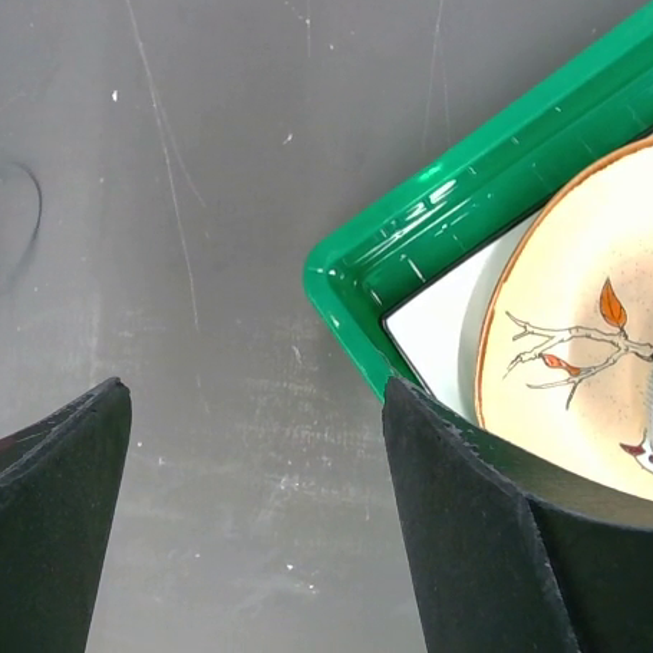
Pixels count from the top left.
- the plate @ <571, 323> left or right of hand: right
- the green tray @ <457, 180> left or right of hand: right
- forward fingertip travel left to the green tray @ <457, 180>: 12.2 cm
